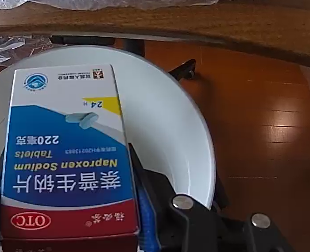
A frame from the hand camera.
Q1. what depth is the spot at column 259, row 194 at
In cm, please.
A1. 93.0 centimetres or so.

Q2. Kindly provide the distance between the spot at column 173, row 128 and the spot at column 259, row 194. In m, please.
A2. The distance is about 0.780 metres.

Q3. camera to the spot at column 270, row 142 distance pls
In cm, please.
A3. 101.5 centimetres from the camera.

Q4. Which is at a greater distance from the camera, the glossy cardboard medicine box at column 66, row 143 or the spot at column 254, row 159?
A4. It's the spot at column 254, row 159.

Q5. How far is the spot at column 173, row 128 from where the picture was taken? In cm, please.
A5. I'd estimate 29.4 centimetres.

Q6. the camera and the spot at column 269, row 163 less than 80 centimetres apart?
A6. No

